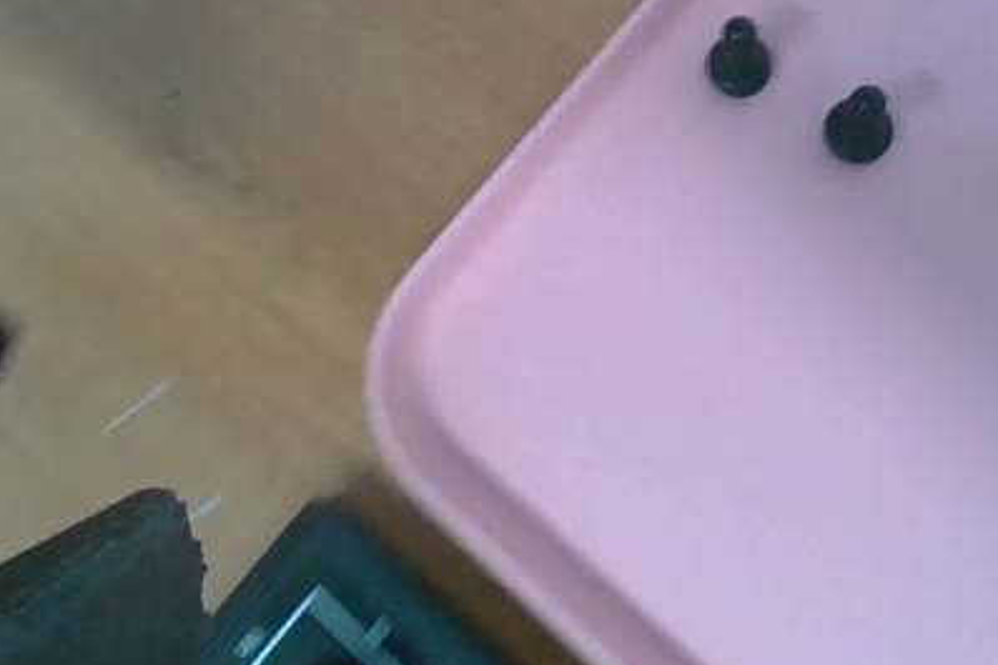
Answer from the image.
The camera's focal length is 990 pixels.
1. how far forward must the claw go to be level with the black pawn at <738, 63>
Approximately 15.0 centimetres.
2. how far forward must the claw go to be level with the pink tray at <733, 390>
Approximately 10.9 centimetres.
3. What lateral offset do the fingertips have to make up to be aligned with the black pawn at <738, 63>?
Right by 2.8 centimetres.
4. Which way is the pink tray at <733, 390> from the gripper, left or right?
Right.
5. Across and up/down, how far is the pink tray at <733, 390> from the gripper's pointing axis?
Right by 2.6 centimetres, down by 5.8 centimetres.
